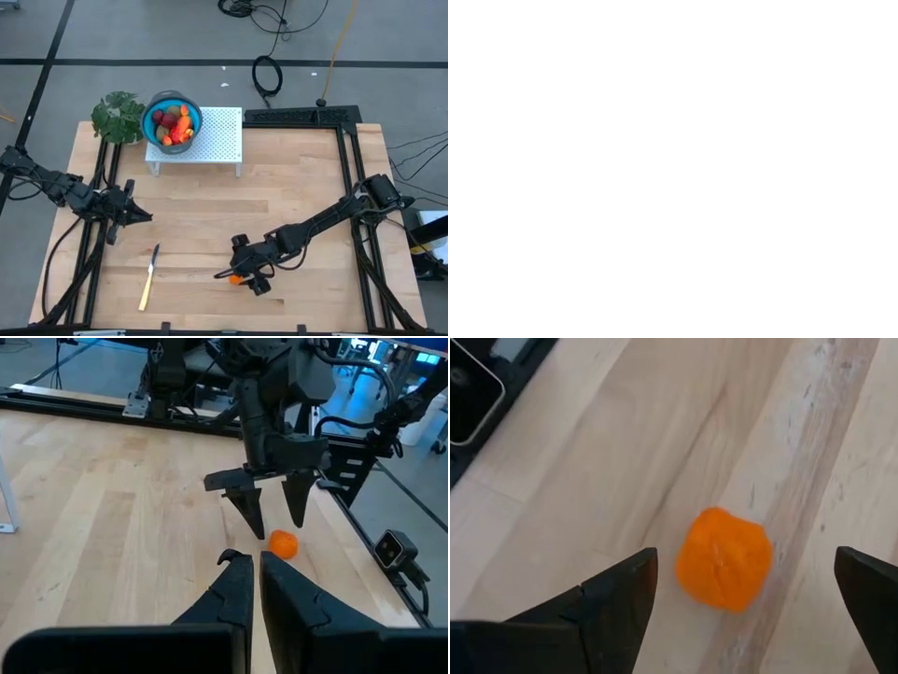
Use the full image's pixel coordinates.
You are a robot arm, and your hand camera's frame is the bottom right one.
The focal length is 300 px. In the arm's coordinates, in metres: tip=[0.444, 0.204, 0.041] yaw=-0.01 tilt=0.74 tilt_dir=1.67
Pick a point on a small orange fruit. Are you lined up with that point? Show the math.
Small orange fruit: pixel (723, 560)
Going straight down, the gripper lands at: (745, 561)
Error right in the image ≈ -0.008 m
Error up in the image ≈ 0.001 m
Image right, in the arm's axes = (cos(yaw), sin(yaw)) = (cos(-0.01), sin(-0.01)) = (1.000, -0.010)
Image up, in the arm's axes = (-sin(yaw), cos(yaw)) = (0.010, 1.000)
Move = error right · image right + error up · image up = -0.008 · (1.000, -0.010) + 0.001 · (0.010, 1.000) = (-0.008, 0.001) m
New position = tip + move = (0.444, 0.204) + (-0.008, 0.001) = (0.436, 0.205) m
Distance to move = √((-0.008)² + 0.001²) = 0.008 m
Lined up (within 0.02 m)? 0.008 < 0.02, so yes
